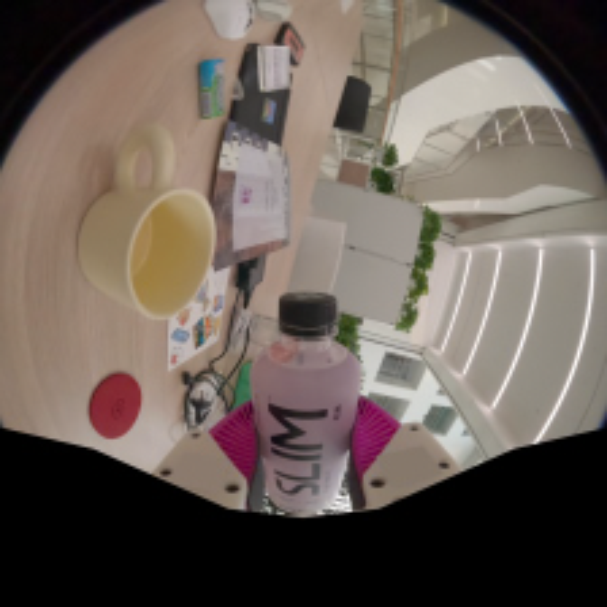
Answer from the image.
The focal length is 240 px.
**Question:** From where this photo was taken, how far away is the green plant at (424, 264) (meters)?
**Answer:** Approx. 2.725 m

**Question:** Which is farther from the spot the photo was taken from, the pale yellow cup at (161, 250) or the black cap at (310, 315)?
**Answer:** The pale yellow cup

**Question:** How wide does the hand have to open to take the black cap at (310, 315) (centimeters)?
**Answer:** Approx. 2.2 cm

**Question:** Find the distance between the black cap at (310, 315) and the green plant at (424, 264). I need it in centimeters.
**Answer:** Approx. 307.5 cm

